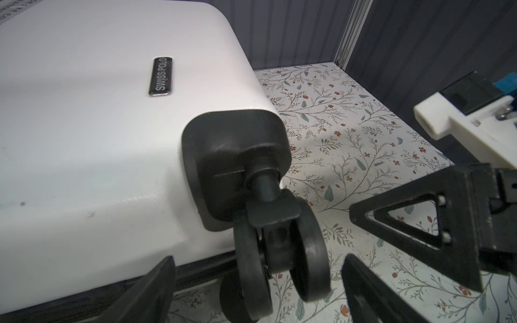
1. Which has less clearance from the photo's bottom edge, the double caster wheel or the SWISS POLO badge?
The double caster wheel.
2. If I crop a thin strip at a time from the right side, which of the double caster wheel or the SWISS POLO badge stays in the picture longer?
The SWISS POLO badge.
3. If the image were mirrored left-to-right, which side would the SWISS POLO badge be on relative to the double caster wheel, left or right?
Right.
